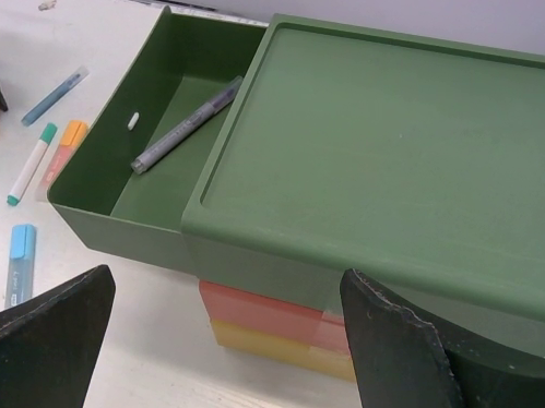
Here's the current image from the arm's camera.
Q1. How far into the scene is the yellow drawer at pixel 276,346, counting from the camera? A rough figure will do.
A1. 346mm.

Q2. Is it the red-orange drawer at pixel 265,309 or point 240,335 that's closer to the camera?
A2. The red-orange drawer at pixel 265,309.

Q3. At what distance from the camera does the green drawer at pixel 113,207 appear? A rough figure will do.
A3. 297mm.

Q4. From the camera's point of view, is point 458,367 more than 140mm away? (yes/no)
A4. No.

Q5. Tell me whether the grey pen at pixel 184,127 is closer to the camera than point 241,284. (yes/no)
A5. No.

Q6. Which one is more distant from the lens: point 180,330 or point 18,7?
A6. Point 18,7.

